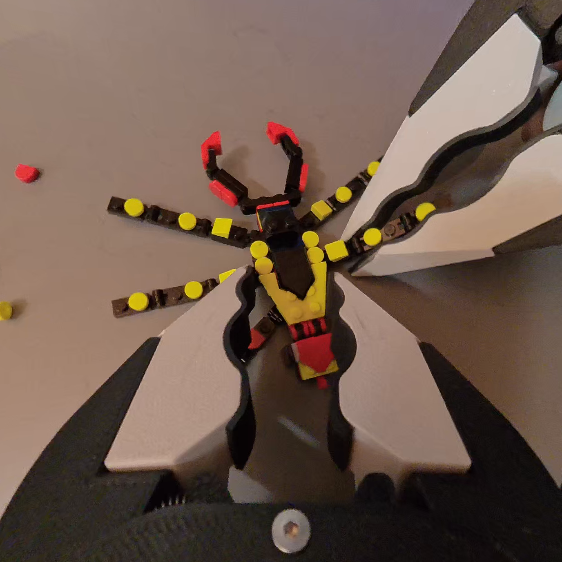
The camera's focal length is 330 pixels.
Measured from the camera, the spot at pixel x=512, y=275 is 7.0 inches away.
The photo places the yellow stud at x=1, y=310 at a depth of 5.6 inches.
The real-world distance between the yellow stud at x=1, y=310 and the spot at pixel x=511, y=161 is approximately 8.0 inches.
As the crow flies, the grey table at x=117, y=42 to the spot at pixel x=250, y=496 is 9.8 inches.
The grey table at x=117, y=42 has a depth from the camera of 8.1 inches.
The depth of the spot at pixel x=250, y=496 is 5.2 inches.
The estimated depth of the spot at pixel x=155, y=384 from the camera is 3.1 inches.
